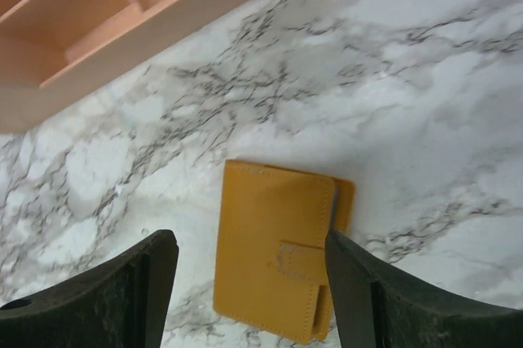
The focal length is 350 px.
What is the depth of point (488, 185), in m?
0.188
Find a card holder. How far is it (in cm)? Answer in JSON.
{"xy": [283, 204], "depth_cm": 20.1}
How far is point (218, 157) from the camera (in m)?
0.229
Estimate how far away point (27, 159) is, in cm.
27.7
